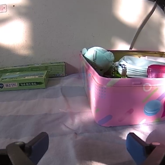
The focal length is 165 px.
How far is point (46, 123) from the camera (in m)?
0.238
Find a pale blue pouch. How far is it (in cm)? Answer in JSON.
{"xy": [134, 67], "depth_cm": 32.8}
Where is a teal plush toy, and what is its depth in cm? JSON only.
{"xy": [98, 56], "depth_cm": 37.3}
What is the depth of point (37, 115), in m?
0.259
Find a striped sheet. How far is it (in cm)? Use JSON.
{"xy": [2, 114], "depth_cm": 25.9}
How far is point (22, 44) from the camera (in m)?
0.435
